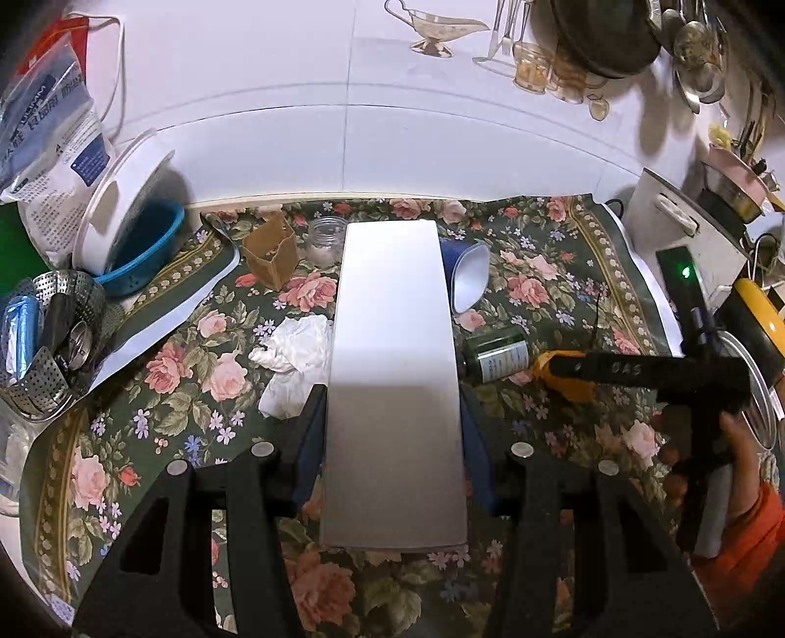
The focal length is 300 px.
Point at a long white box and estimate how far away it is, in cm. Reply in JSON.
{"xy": [393, 373], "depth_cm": 10.7}
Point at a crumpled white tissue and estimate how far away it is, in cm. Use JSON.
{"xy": [295, 358], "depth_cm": 19.2}
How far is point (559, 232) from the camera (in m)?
0.408
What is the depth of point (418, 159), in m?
0.353
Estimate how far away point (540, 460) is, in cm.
6.7
